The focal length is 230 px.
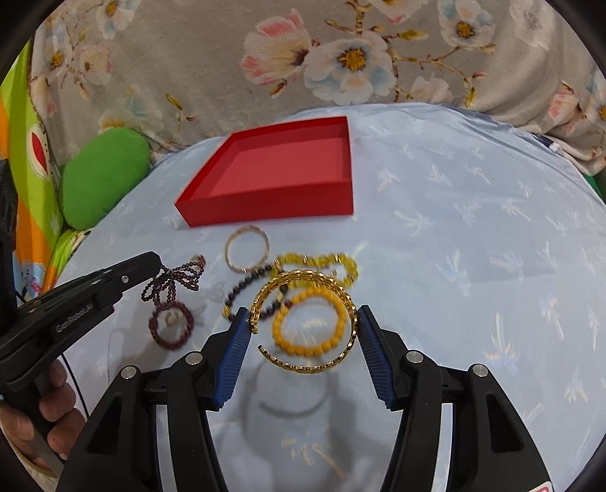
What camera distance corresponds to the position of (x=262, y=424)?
0.463ft

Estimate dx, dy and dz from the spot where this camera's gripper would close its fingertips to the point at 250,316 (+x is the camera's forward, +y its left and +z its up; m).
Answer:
(-0.012, 0.029, 0.004)

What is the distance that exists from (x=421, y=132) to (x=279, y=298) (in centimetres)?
40.7

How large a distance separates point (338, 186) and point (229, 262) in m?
0.14

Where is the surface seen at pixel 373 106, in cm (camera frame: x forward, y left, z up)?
(47.1, -16.7, 36.1)

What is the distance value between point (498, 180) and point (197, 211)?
0.46m

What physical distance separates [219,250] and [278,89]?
1.488 feet

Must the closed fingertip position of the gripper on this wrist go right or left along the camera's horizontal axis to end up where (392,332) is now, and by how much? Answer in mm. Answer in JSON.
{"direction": "right", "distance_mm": 37}

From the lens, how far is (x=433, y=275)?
0.19 metres

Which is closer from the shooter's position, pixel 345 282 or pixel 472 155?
pixel 345 282

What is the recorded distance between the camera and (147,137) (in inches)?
21.83

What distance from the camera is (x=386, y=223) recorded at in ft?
0.81

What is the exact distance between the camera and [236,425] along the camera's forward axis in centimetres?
14.2

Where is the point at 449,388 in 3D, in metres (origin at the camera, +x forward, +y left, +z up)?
(0.060, -0.050, -0.047)

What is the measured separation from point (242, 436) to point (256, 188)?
321 millimetres

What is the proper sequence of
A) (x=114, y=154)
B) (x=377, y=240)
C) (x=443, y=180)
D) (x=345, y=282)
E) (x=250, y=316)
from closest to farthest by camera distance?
(x=250, y=316)
(x=345, y=282)
(x=377, y=240)
(x=443, y=180)
(x=114, y=154)

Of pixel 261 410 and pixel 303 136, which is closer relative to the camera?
pixel 261 410

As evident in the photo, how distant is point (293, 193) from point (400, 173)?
0.557ft

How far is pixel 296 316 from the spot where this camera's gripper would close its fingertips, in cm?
7.2

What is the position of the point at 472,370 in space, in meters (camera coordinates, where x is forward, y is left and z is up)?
(0.059, -0.059, -0.041)

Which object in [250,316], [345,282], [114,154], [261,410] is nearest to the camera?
[250,316]

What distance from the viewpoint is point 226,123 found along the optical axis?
0.55 metres

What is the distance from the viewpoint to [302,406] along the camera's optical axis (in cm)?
14.7

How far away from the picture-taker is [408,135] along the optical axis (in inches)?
14.80

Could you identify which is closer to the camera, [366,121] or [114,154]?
[366,121]

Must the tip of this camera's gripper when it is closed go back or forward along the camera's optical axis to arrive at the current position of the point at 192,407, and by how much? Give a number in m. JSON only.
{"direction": "back", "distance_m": 0.078}

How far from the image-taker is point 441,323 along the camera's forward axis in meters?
0.16
